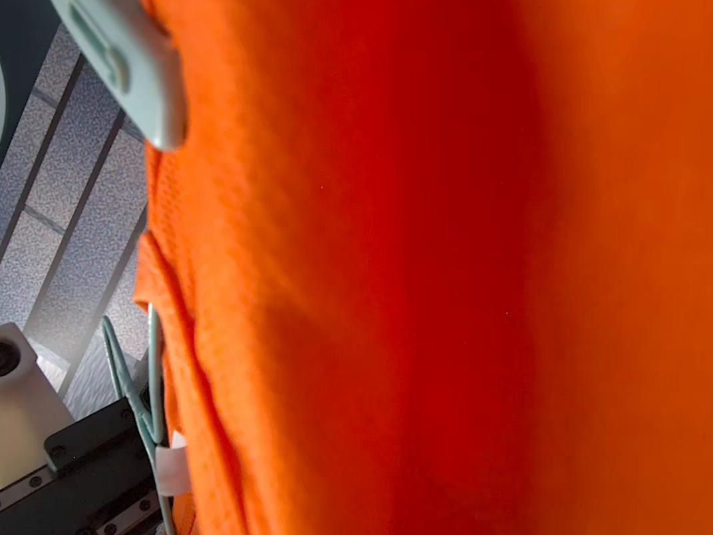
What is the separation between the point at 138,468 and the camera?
0.754 feet

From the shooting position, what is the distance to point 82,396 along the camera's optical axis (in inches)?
25.96

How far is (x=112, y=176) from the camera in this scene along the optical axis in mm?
641

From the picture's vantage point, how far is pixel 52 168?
2.087ft

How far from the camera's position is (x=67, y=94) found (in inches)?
24.89

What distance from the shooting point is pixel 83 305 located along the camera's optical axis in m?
0.65

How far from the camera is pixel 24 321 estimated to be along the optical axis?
0.65m

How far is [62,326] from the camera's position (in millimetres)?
651

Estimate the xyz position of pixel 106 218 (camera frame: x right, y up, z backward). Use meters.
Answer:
(-0.380, 0.069, -0.644)

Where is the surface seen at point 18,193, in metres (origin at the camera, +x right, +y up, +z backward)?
(-0.519, 0.105, -0.636)

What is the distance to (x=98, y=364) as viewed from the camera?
0.66 m
